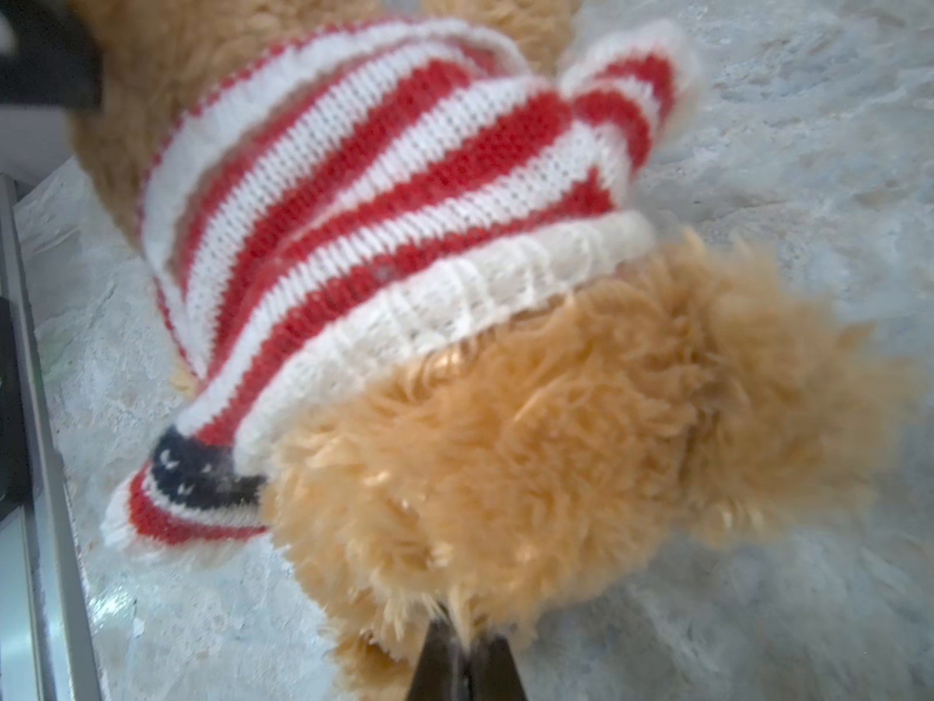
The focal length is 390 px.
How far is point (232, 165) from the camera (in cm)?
8.6
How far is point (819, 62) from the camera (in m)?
0.189
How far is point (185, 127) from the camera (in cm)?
9.0
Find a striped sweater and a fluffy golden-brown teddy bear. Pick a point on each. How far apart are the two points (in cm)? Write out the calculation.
Striped sweater: pixel (389, 188), depth ~ 7.9 cm
Fluffy golden-brown teddy bear: pixel (497, 388), depth ~ 7.4 cm
Difference across the image ~ 4.3 cm
Depth difference = 7.9 - 7.4 = 0.5 cm
Straight-line distance = sqrt(difference across the image**2 + depth difference**2) = sqrt(4.3**2 + 0.5**2) = 4.3 cm
